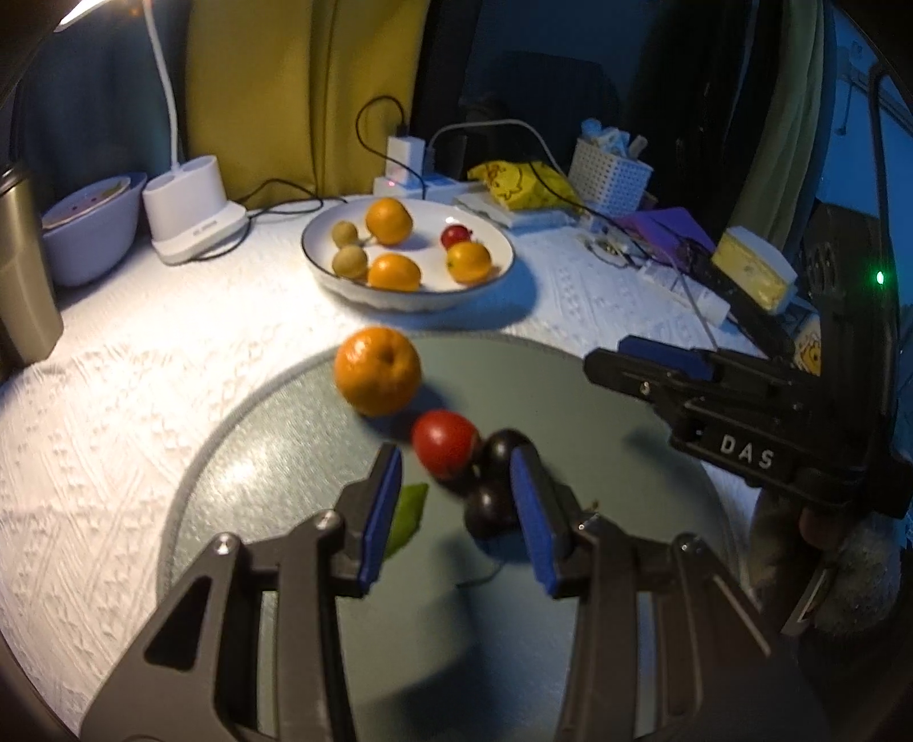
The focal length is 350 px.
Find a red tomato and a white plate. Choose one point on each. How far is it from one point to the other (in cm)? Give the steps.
Red tomato: at (445, 439), depth ≈ 14.6 cm
White plate: at (455, 294), depth ≈ 22.4 cm
Gap in the image plane ≈ 7.8 cm
Depth gap = 22.4 − 14.6 = 7.8 cm
Distance = √(gap in the image plane² + depth gap²) = √(7.8² + 7.8²) = 11.0 cm
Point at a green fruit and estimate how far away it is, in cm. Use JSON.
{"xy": [350, 263], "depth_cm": 23.7}
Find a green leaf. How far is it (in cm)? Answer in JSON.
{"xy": [410, 505], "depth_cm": 14.6}
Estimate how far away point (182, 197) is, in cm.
23.6
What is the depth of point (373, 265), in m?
0.23
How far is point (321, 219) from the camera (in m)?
0.28
